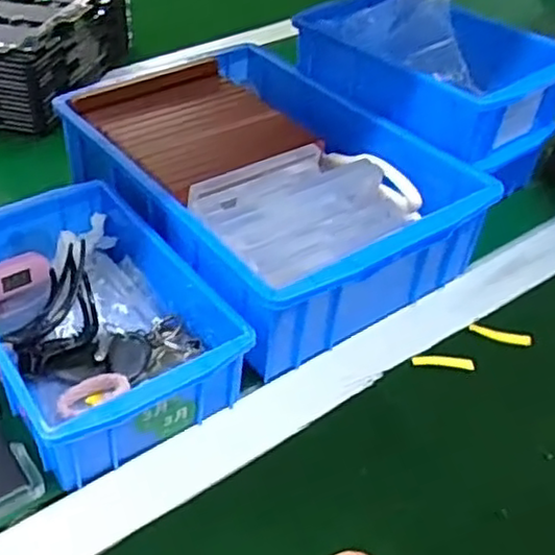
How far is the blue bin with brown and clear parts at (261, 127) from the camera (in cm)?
57.4
